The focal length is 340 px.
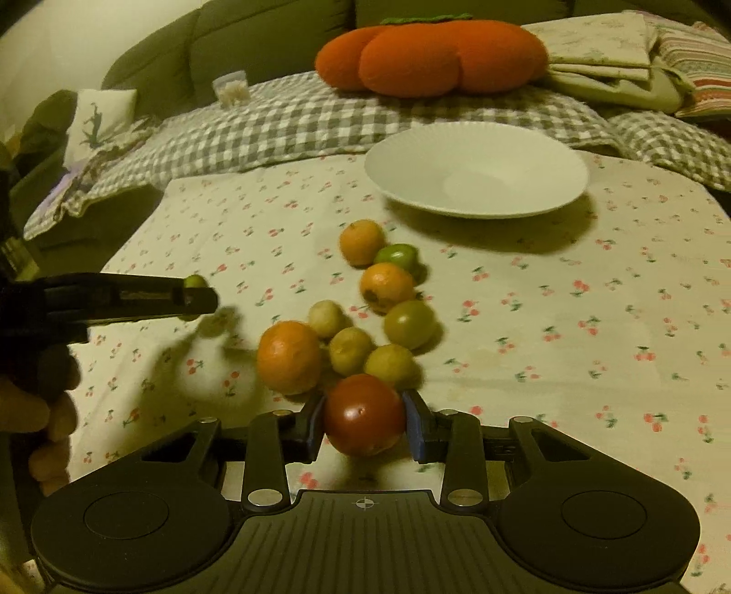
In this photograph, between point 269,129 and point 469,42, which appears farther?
point 269,129

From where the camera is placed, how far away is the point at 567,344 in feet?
0.584

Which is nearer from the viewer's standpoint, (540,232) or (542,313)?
(542,313)

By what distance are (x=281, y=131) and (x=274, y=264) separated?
252 mm

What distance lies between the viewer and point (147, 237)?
38.1cm

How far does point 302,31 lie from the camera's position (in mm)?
679

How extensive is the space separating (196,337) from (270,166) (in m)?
0.292

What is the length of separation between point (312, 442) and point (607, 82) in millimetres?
652

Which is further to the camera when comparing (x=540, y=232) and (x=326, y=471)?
(x=540, y=232)

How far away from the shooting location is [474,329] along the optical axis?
7.90 inches

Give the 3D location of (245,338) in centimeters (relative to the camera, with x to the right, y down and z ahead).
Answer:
(-8.6, 1.6, 23.1)

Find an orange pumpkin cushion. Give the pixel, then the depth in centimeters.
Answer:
(429, 55), 31.1 centimeters

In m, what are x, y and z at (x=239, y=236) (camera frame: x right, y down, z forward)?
(-0.130, -0.081, 0.326)

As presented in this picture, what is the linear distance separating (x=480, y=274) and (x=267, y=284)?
0.164 m

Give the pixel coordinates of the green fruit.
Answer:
(196, 280)

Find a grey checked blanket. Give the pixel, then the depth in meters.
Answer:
(283, 123), 0.414 meters

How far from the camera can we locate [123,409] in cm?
20.6

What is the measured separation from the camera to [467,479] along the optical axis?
0.063 m

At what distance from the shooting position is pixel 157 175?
1.557ft

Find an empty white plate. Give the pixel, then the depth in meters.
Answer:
[475,173], 0.320 meters

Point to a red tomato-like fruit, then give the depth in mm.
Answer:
[364,413], 118 mm

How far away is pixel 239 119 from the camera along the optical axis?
44.2cm
